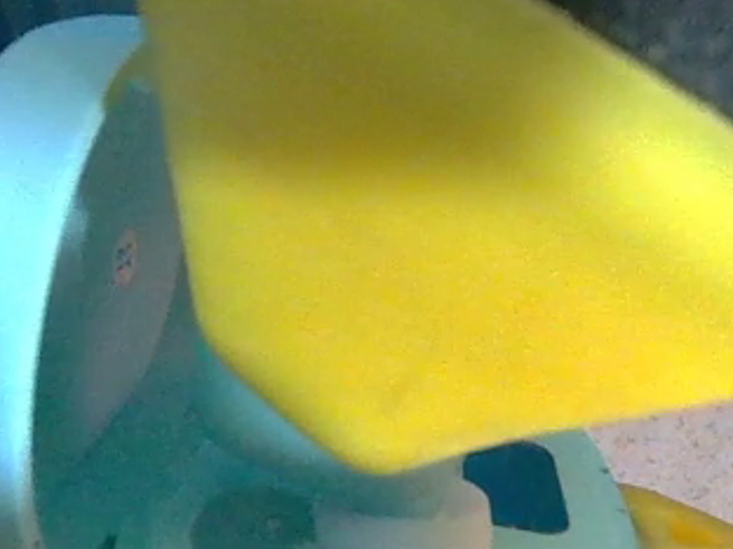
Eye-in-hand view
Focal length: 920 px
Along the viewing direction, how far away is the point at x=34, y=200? Looks like 4.7 cm.
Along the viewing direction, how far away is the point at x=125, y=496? Looks like 6.9 cm.
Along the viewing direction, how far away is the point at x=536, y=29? Looks like 2.8 cm.
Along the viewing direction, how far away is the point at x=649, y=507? Looks like 7.9 cm.
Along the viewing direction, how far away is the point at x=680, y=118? Looks like 2.8 cm.
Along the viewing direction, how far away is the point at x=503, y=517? Looks like 7.2 cm.
